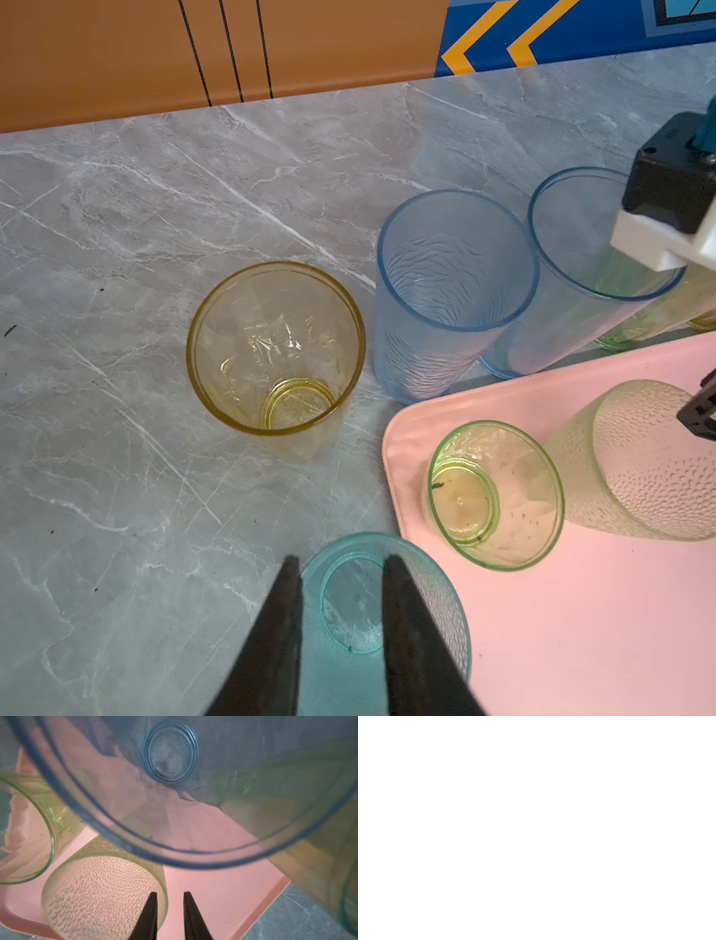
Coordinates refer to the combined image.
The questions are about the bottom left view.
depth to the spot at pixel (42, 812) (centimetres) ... 7.8
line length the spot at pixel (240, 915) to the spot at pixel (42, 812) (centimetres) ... 31.0
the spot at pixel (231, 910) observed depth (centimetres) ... 24.8
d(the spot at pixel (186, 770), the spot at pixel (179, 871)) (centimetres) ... 13.4
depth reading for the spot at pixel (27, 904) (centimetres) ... 18.7
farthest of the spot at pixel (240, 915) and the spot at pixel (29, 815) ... spot at pixel (240, 915)
